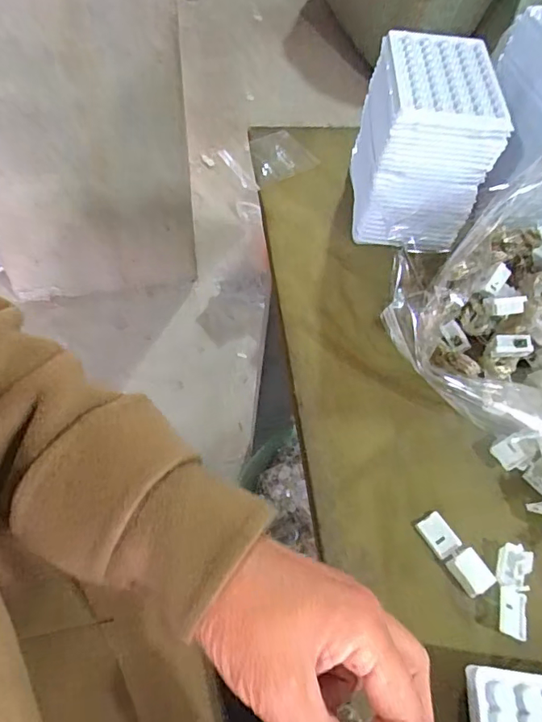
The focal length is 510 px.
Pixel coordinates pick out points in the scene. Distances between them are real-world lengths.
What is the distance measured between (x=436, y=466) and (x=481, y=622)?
0.336ft

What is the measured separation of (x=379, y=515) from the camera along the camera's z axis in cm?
35.3

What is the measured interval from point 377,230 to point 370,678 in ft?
1.190

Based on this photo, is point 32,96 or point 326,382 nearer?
point 326,382

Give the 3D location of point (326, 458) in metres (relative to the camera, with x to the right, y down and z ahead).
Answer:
(0.040, 0.070, 0.369)

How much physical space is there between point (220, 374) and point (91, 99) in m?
0.674

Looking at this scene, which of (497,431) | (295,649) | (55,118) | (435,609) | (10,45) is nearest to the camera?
(295,649)

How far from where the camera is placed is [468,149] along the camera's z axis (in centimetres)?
40.2

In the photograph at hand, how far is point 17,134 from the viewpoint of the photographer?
90.4cm

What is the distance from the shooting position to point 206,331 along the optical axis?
1.318 metres

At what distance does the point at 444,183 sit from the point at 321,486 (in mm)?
270

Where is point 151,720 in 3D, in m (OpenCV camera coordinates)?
(-0.076, 0.227, 0.324)

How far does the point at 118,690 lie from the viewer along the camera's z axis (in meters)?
0.322

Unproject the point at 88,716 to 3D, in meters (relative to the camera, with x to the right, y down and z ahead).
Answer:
(-0.109, 0.212, 0.306)

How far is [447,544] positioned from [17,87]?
0.910 metres

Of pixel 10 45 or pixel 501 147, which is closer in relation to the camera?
pixel 501 147

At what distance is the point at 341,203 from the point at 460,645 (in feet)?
1.279

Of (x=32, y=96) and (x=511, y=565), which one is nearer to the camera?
(x=511, y=565)

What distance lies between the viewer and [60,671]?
1.001 feet

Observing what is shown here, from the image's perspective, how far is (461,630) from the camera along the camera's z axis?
317 mm

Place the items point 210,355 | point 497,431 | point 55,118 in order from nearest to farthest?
1. point 497,431
2. point 55,118
3. point 210,355

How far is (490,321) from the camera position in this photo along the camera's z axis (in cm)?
41.7

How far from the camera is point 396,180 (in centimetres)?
43.1
